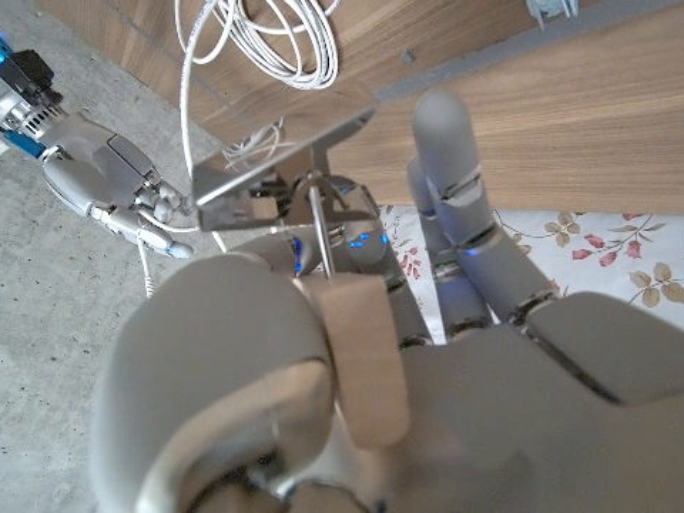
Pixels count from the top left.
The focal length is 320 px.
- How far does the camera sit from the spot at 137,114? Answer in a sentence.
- The range from the camera to the spot at 137,114 is 71.9 cm.
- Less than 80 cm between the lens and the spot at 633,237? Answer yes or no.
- yes
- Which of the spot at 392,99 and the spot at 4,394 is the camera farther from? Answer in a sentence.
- Of the spot at 392,99 and the spot at 4,394, the one with the larger depth is the spot at 4,394.
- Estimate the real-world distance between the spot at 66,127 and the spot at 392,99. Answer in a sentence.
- From the spot at 66,127 to the spot at 392,99 it is 35.5 cm.
